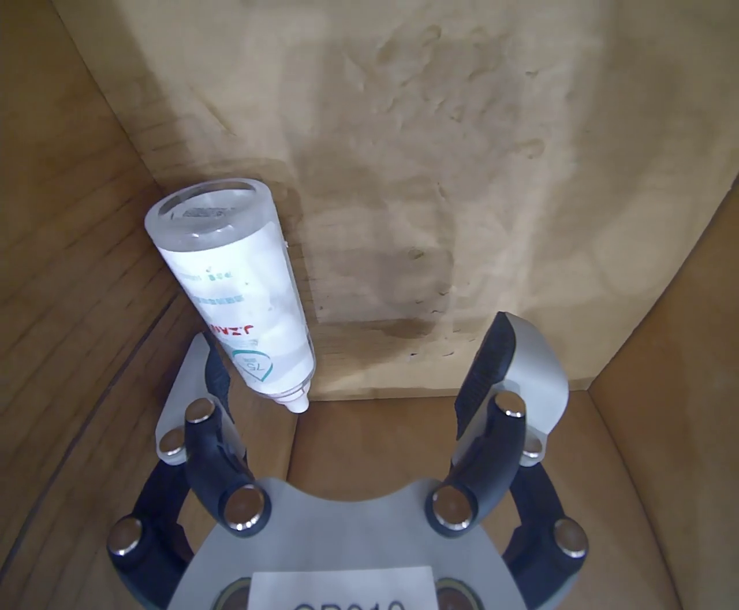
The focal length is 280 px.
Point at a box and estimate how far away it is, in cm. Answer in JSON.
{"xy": [462, 144], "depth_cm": 10.0}
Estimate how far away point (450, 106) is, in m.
0.092
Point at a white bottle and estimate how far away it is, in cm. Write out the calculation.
Location: (231, 289)
Edge pixels: (205, 321), (292, 269)
Apparent span = sqrt((292 - 205)^2 + (321 - 269)^2) = 101 px
Real span ≈ 4.0 cm
Depth = focal length * real span / apparent span = 280 * 4.0 / 101 = 11.1 cm
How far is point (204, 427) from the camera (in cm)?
7.7
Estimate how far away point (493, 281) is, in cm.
14.3
